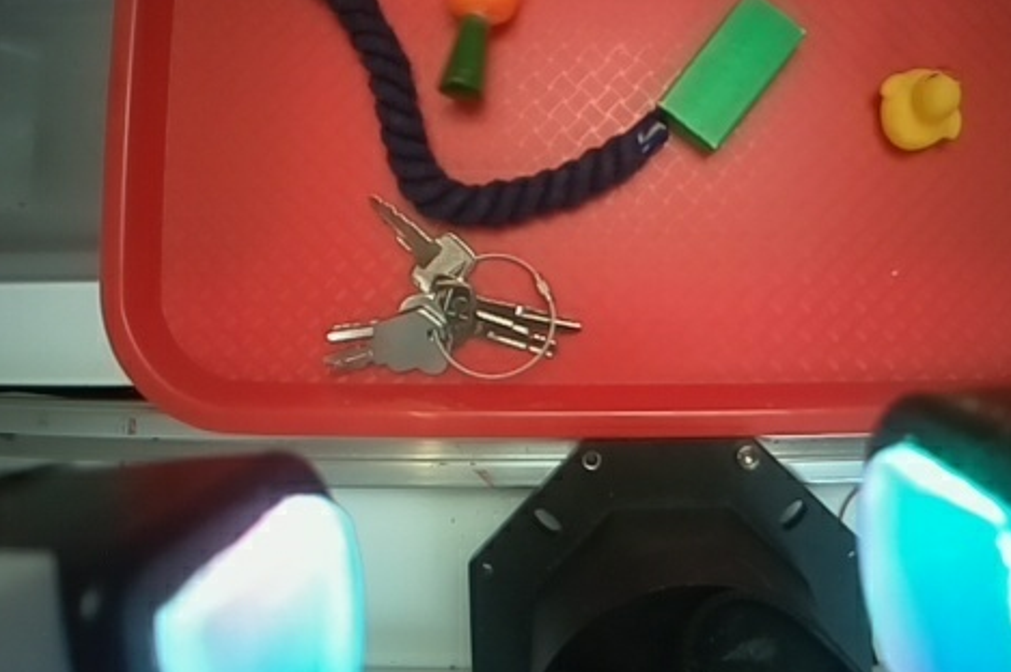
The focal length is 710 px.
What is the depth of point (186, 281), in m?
0.28
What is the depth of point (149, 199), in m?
0.28
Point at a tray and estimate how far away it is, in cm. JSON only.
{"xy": [606, 397], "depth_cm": 27.3}
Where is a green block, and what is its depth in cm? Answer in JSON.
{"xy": [733, 72], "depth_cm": 27.8}
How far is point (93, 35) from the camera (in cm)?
29.2
